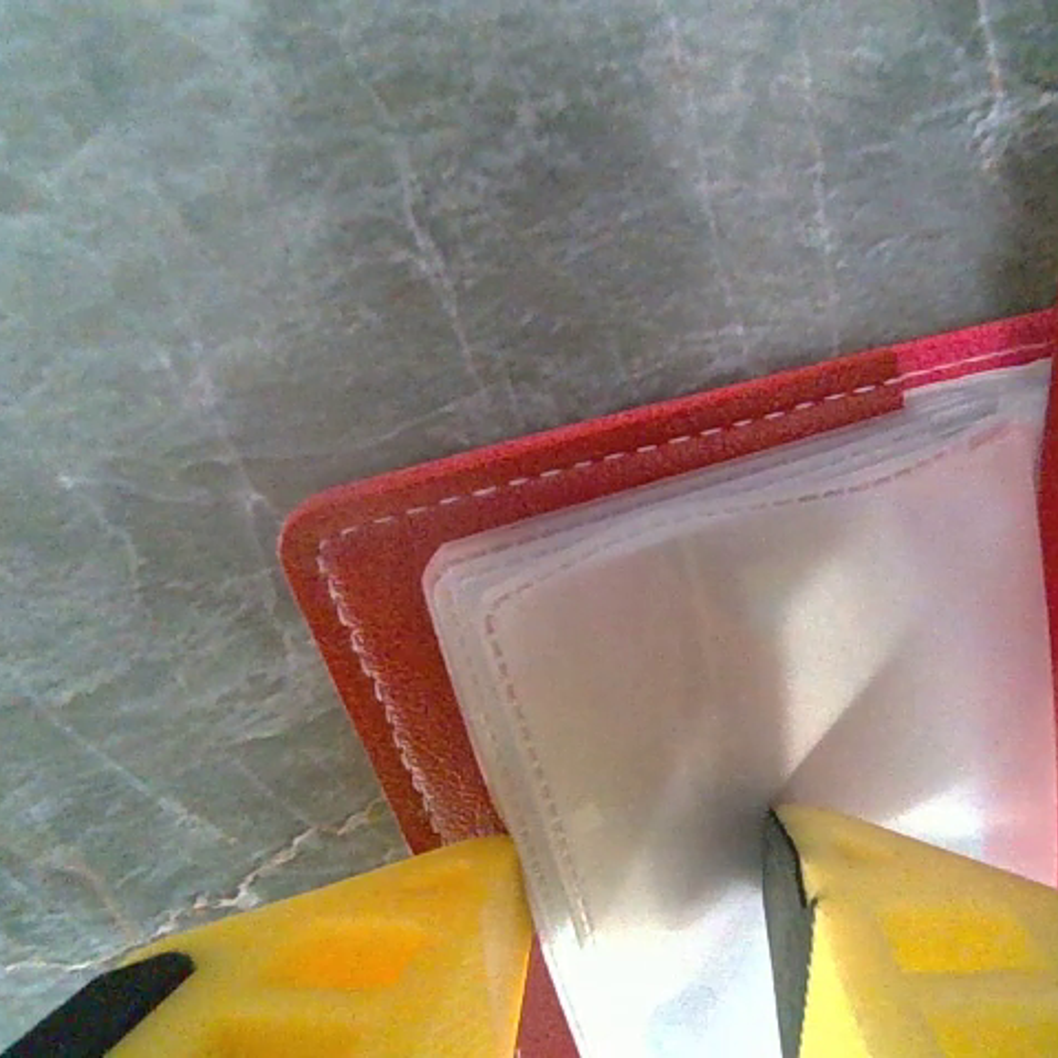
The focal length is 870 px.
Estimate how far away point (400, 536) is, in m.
0.08
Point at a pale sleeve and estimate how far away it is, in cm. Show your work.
Position in the image: (779, 662)
Edges: (513, 833), (1047, 657)
Size in pixels = √((1047 - 513)² + (833 - 657)²) = 562 px
Physical size ≈ 5.8 cm
Depth = focal length · physical size / size in pixels = 870 · 5.8 / 562 = 9.0 cm
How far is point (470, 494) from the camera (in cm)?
7.8
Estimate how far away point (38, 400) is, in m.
0.07
